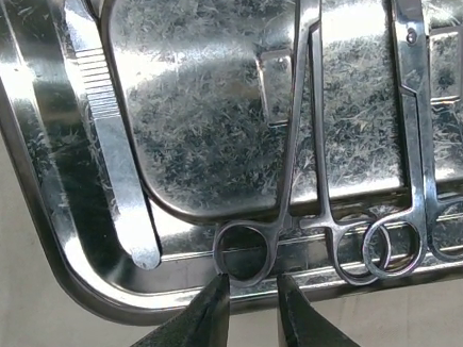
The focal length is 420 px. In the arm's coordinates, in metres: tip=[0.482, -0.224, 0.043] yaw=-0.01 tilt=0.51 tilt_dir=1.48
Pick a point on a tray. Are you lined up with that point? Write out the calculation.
Tray: at (36, 208)
Spot straight below the gripper: (254, 255)
Gap right in the image ≈ -0.078 m
Gap up in the image ≈ 0.023 m
Image right, in the arm's axes = (cos(yaw), sin(yaw)) = (cos(-0.01), sin(-0.01)) = (1.000, -0.010)
Image up, in the arm's axes = (-sin(yaw), cos(yaw)) = (0.010, 1.000)
Move = gap right · image right + gap up · image up = -0.078 · (1.000, -0.010) + 0.023 · (0.010, 1.000) = (-0.078, 0.024) m
Goal = tip + move = (0.482, -0.224) + (-0.078, 0.024) = (0.404, -0.200) m
Length of the move = √((-0.078)² + 0.024²) = 0.082 m
Lined up (within 0.02 m)? 0.082 ≥ 0.02, so no
